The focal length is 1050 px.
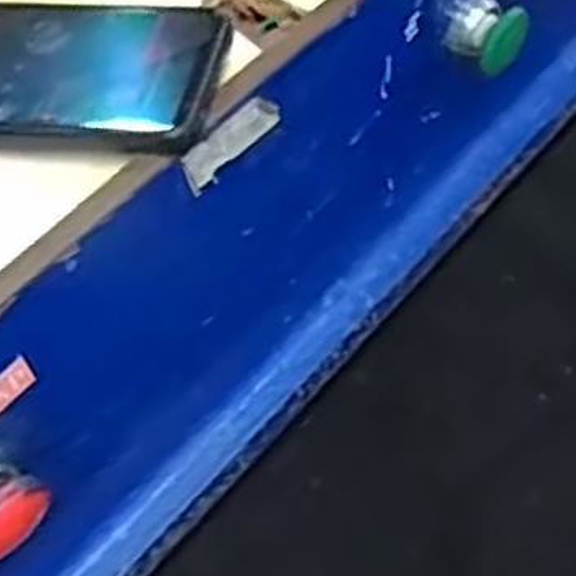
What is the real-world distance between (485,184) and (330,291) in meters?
0.124

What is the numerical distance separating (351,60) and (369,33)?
15mm

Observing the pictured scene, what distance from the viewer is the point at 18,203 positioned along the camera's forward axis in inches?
16.27

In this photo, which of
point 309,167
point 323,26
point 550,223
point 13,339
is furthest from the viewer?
point 550,223

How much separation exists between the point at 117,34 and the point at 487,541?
35.7 centimetres

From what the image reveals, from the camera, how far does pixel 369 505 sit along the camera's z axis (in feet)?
2.080

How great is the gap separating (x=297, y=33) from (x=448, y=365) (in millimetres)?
297

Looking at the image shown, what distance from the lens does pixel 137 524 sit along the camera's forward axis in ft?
1.773

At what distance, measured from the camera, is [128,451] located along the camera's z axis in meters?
0.518

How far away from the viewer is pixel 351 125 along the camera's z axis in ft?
1.681

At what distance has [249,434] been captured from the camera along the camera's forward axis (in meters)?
0.569

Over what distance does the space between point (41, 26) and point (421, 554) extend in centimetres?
35.9

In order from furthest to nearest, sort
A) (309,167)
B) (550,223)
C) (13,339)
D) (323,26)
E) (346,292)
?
1. (550,223)
2. (346,292)
3. (309,167)
4. (323,26)
5. (13,339)

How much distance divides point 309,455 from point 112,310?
0.251m

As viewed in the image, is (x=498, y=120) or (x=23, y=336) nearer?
(x=23, y=336)

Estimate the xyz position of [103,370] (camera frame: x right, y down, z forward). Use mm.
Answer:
(-78, 34, 463)

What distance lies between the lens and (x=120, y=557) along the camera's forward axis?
1.754 feet

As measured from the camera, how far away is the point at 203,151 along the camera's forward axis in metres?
0.421

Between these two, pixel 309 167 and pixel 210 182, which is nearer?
pixel 210 182

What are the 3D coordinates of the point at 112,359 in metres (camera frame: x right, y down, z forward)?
(-0.075, 0.030, 0.465)

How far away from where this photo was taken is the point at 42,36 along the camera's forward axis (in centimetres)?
44.4

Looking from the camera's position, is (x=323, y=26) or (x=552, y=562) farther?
(x=552, y=562)

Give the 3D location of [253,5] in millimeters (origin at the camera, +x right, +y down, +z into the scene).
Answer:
(-16, -130, 477)
